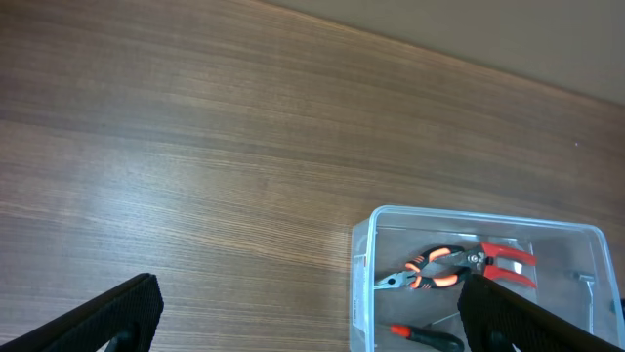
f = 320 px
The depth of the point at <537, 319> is 6.5 cm.
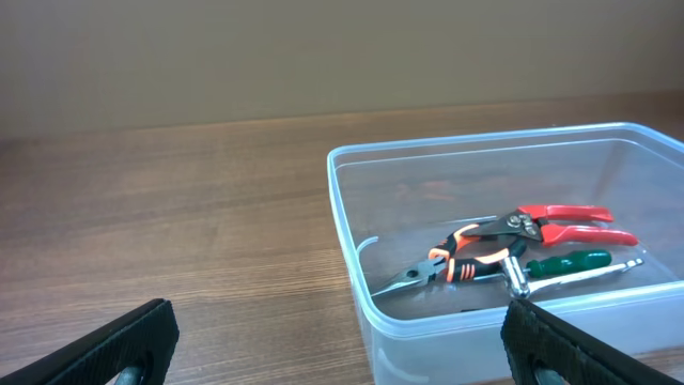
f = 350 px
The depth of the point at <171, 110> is 57.8 cm.
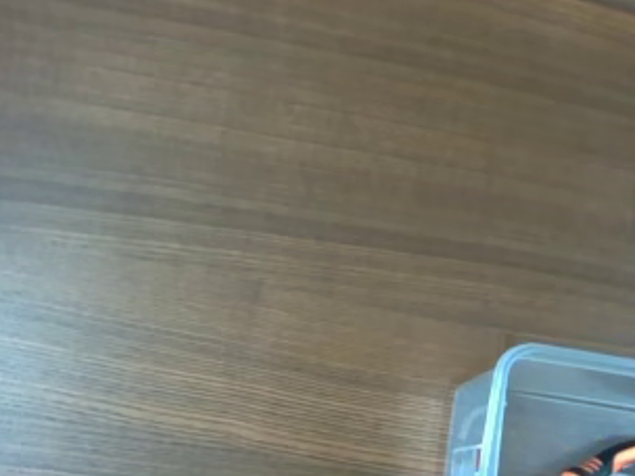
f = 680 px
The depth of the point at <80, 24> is 46.8 cm.
